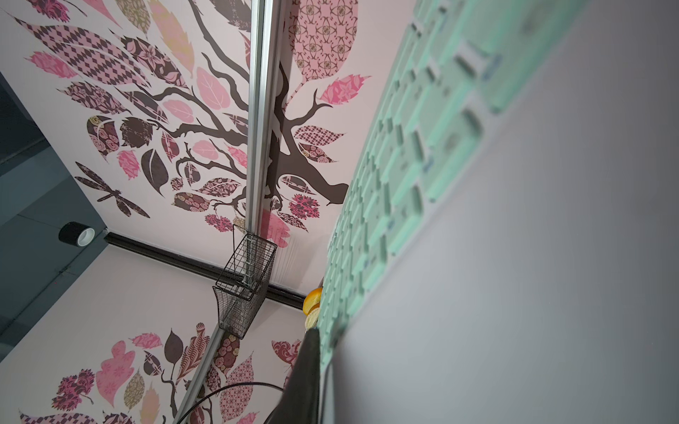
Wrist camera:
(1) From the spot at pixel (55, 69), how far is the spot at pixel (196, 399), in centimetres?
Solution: A straight line from the spot at pixel (55, 69) to the spot at pixel (196, 399) would be 81.4cm long.
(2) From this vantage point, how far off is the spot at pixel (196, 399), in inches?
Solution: The z-distance from the camera to the spot at pixel (196, 399) is 27.3in.
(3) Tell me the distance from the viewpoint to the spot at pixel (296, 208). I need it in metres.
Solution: From the lens, the spot at pixel (296, 208) is about 0.586m away.
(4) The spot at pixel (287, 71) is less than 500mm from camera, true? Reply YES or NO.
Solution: YES
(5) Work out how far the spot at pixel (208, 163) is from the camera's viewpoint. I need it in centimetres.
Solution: The spot at pixel (208, 163) has a depth from the camera of 52.7cm.
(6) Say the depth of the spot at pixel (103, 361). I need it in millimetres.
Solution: From where the picture was taken, the spot at pixel (103, 361) is about 686mm away.
